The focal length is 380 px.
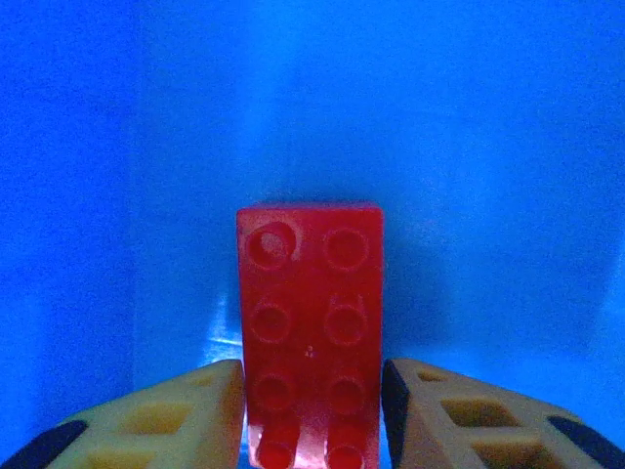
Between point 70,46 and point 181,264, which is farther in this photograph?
point 181,264

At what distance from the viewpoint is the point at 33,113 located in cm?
7.3

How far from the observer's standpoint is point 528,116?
0.303 ft

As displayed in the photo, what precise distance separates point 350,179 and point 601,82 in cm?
6.3

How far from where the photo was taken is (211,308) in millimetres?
110

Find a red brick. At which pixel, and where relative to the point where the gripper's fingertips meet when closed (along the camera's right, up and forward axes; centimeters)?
[311,322], offset (-0.1, 1.7, -1.2)

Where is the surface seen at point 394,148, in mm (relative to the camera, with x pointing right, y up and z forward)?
(22, 22, 97)

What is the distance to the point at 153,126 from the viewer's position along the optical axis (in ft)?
0.334

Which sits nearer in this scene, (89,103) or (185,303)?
(89,103)

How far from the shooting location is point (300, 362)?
0.082 meters

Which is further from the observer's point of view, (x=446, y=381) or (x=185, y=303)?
(x=185, y=303)

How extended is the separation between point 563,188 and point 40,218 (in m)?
0.119

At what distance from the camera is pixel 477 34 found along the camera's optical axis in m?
0.090

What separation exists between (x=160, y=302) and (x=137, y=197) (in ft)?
0.101

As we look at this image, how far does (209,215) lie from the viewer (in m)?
0.105

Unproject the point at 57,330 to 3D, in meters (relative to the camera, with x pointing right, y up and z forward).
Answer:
(-0.056, -0.021, 0.085)

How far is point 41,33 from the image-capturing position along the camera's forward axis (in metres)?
0.073

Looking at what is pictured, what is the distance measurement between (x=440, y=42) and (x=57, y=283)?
10.4cm
